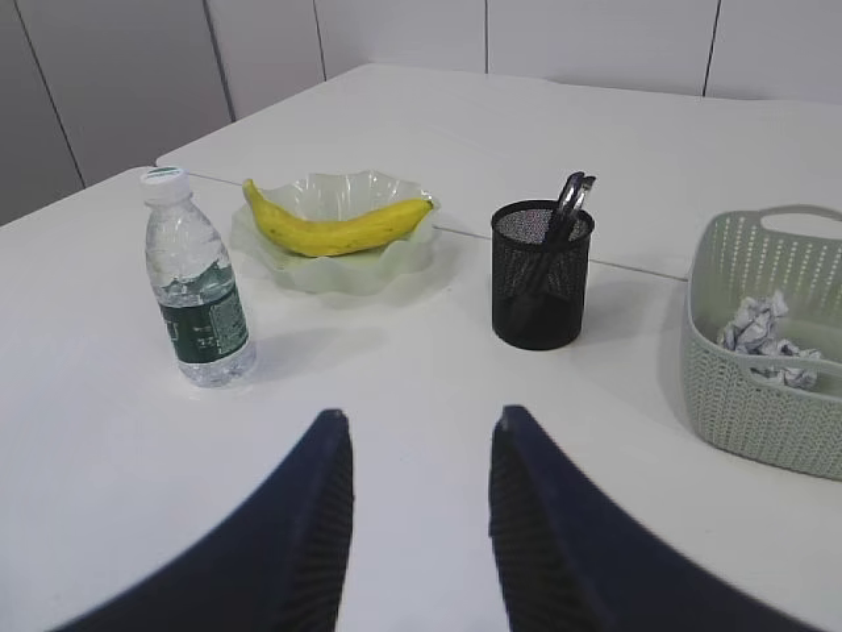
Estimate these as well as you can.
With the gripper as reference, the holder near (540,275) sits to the right.
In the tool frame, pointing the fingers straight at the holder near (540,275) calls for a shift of 10.4cm to the right and 12.6cm down.
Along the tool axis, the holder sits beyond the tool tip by 36.5cm.
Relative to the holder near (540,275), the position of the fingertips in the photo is lower.
